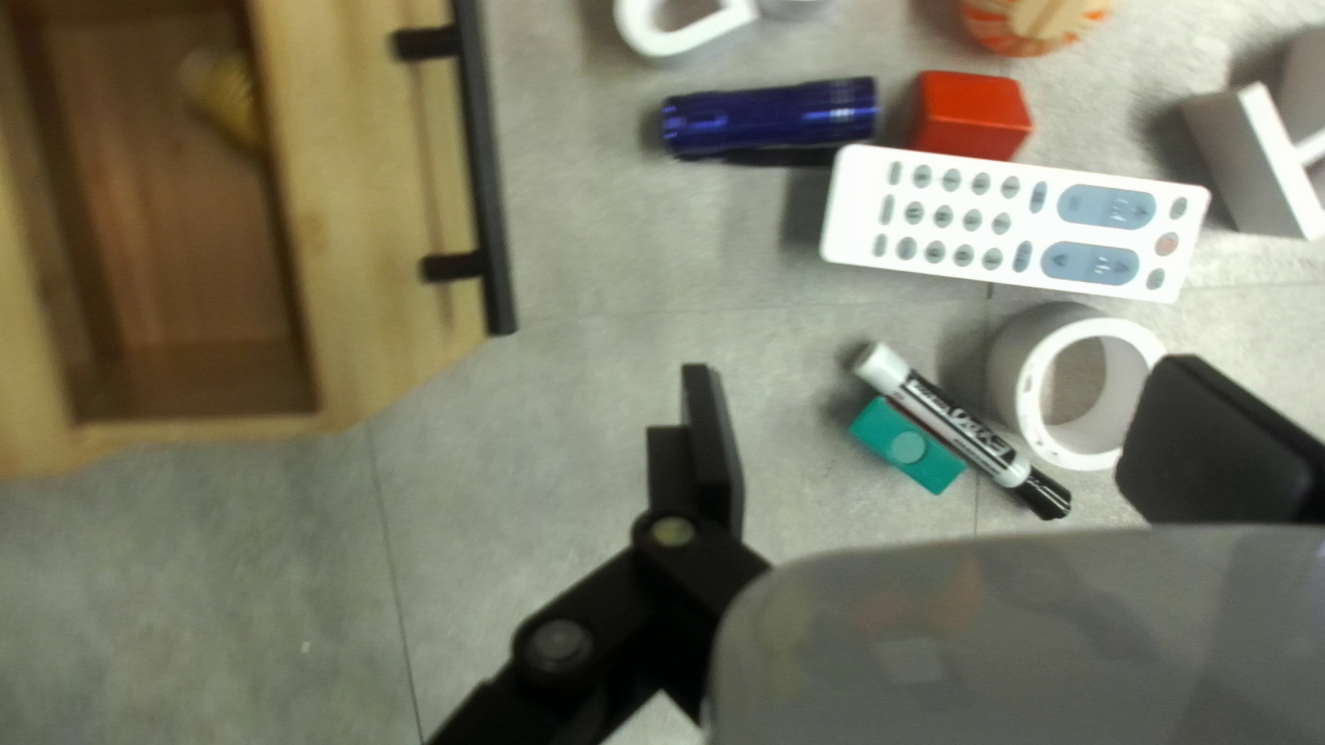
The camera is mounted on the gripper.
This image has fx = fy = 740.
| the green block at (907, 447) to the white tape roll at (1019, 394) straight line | 5.2 centimetres |
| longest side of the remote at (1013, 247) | 15.2 centimetres |
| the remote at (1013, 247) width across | 4.8 centimetres |
